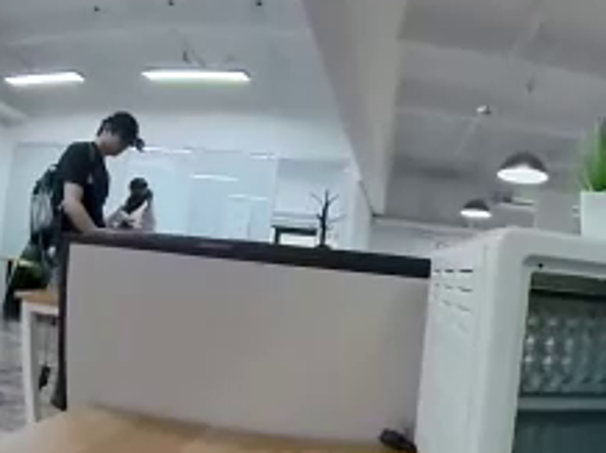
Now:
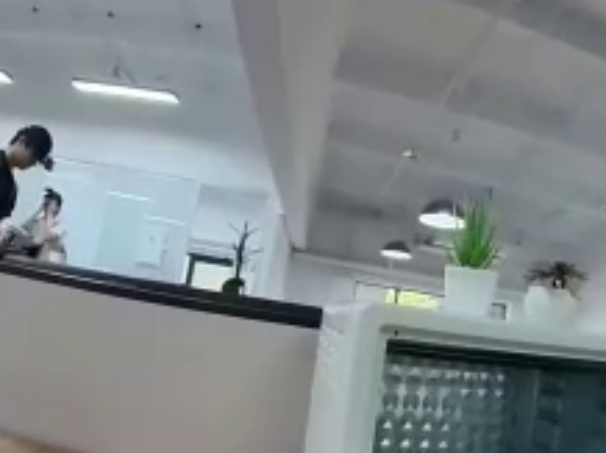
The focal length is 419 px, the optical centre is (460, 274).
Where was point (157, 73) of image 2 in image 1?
[225, 54]
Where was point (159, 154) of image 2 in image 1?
[236, 133]
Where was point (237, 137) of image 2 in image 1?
[310, 109]
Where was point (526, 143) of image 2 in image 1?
[604, 89]
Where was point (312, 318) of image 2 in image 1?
[420, 268]
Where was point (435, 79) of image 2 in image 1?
[503, 30]
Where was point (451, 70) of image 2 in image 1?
[520, 20]
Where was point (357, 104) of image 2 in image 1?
[426, 63]
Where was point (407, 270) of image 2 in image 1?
[488, 230]
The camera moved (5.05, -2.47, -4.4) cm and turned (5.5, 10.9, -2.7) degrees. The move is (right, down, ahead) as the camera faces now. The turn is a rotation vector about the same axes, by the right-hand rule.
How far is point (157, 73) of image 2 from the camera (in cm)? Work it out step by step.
In image 1: (225, 54)
Lens distortion: too large to triangulate
Depth by eye ≈ 382.8 cm
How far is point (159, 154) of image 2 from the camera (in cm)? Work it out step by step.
In image 1: (236, 133)
Lens distortion: too large to triangulate
Depth by eye ≈ 428.5 cm
